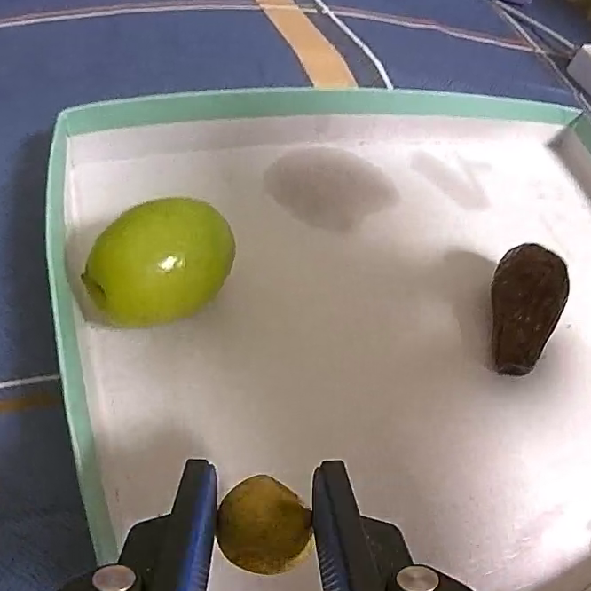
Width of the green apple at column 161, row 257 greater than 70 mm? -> Nope
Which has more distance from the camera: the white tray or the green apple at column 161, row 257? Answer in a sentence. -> It's the white tray.
